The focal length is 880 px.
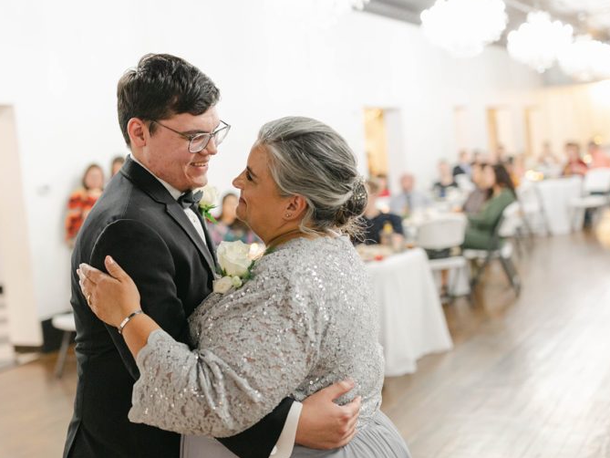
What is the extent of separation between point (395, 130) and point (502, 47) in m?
7.06

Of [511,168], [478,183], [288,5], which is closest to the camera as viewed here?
[288,5]

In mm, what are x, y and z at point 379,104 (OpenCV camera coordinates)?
(1159, -1937, 13749)

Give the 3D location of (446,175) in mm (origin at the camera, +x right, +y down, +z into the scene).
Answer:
(1995, -757, 12604)

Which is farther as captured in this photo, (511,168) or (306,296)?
(511,168)

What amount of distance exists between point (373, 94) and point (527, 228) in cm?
306

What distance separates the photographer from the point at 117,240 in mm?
1758

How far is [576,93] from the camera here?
24.8 meters

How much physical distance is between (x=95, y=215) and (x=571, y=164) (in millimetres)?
14235

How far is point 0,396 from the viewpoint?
6.09 metres

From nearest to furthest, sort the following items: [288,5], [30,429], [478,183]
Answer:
[30,429] → [288,5] → [478,183]

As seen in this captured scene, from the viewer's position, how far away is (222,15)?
9642 mm

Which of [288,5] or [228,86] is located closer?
[288,5]

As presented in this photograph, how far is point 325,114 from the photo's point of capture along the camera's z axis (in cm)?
1185

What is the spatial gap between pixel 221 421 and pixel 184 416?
0.22 feet

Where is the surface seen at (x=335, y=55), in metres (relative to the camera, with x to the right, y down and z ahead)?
(0.42, -2.42, 12.25)

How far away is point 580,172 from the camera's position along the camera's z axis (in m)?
15.2

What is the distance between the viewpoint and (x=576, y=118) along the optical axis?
24.8 meters

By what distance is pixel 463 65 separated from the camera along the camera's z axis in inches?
701

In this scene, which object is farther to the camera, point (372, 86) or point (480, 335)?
point (372, 86)

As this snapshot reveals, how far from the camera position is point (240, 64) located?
9.89 m

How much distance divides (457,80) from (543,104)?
737 cm

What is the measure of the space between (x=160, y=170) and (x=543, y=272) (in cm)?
863
